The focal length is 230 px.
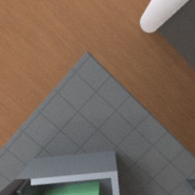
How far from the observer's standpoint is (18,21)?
114.4cm

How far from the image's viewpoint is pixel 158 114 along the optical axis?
1155mm

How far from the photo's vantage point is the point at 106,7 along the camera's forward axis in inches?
44.15

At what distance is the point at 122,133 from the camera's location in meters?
0.268

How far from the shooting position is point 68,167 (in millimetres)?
233

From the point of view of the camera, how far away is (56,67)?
1.155 metres
